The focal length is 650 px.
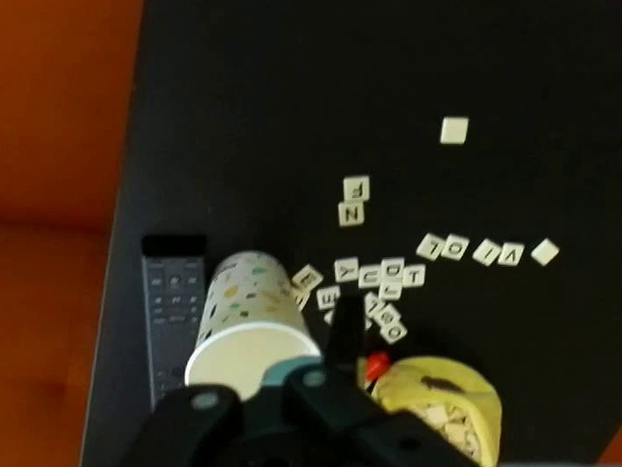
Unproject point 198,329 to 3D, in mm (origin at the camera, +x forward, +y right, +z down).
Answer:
(524, -87, 76)

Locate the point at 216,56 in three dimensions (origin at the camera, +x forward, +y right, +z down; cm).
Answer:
(43.4, -6.0, -11.4)

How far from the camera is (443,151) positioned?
48.6 centimetres

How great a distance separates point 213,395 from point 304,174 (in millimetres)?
376

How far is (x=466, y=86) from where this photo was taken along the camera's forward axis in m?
0.461

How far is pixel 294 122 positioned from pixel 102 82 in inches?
19.15

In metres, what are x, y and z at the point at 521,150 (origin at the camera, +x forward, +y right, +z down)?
(0.493, 0.166, -0.066)

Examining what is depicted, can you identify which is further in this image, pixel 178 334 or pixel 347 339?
pixel 178 334

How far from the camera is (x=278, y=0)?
0.419 meters

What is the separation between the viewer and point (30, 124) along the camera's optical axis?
0.887 metres

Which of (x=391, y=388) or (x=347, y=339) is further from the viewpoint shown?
(x=391, y=388)

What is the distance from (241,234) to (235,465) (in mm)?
395

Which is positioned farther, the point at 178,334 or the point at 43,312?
the point at 43,312

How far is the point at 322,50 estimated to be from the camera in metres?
0.438

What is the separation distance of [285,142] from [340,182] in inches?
2.04

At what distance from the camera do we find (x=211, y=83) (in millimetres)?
443

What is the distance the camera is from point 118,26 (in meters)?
0.832

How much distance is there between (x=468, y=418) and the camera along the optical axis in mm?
572

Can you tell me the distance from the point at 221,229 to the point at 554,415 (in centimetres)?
41.5

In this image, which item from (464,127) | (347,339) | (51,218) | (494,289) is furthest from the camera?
(51,218)

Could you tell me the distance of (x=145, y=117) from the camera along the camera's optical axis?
1.479 ft

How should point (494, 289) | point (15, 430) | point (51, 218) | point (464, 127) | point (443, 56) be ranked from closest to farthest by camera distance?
point (443, 56) < point (464, 127) < point (494, 289) < point (15, 430) < point (51, 218)

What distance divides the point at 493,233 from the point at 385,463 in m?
0.468
